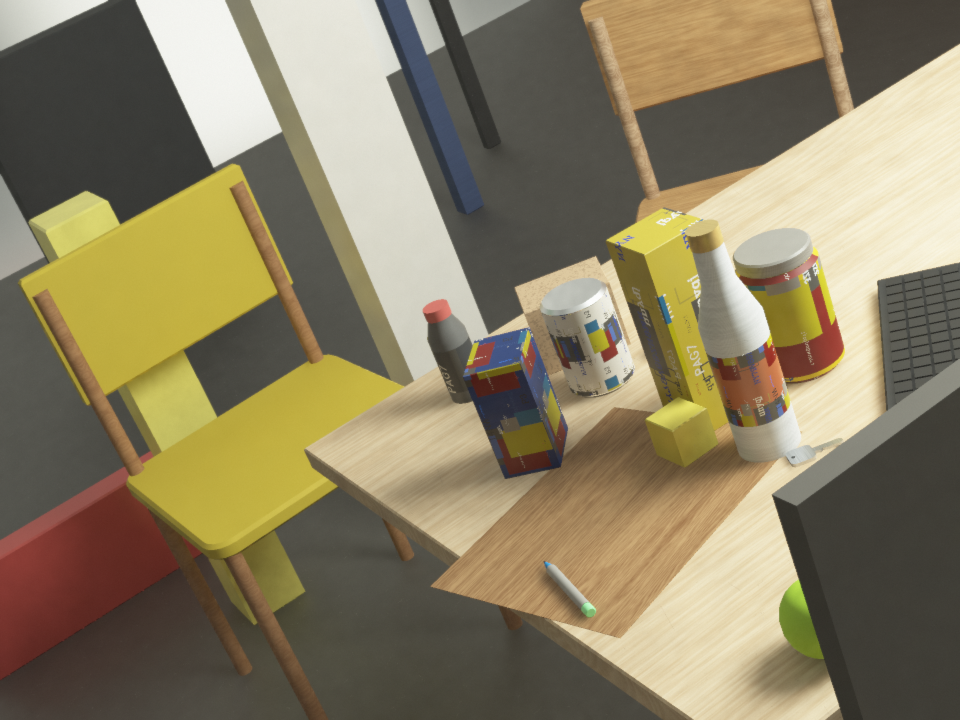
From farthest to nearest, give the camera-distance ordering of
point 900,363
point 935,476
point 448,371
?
point 448,371 → point 900,363 → point 935,476

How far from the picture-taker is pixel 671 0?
2.619 meters

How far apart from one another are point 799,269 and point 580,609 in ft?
1.302

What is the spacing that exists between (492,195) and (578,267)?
9.244ft

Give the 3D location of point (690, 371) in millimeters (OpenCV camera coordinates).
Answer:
(200, 11, 1411)

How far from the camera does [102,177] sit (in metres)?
4.319

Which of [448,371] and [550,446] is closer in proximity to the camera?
[550,446]

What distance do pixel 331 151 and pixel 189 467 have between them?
1.932ft

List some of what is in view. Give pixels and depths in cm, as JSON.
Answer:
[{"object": "bottle", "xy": [741, 353], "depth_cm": 131.5}, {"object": "cube", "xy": [681, 432], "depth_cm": 139.3}]

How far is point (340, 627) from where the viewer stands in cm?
277.3

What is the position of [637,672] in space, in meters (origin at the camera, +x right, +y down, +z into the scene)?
(0.125, 0.248, 1.179)

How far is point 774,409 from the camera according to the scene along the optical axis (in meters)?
1.344

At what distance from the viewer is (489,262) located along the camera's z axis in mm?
4035

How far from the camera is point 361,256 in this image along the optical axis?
8.590 feet

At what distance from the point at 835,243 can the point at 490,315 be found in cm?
207.3

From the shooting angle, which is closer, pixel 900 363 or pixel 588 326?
pixel 900 363

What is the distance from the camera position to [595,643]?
4.030 ft

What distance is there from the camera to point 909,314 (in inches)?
57.97
